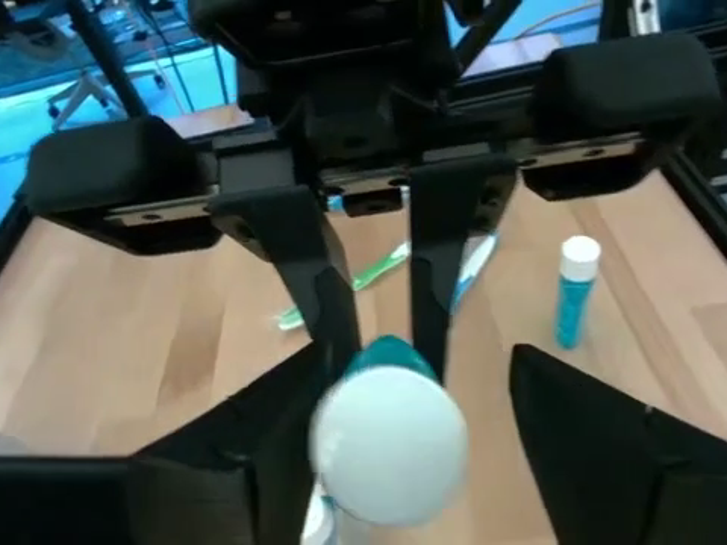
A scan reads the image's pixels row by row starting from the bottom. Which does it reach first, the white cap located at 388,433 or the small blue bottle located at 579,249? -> The white cap
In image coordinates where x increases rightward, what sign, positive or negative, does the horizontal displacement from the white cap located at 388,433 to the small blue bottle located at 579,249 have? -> Positive
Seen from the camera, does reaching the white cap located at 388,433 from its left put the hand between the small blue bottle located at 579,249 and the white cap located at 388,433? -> No
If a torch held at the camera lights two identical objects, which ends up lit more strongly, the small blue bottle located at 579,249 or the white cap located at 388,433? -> The white cap
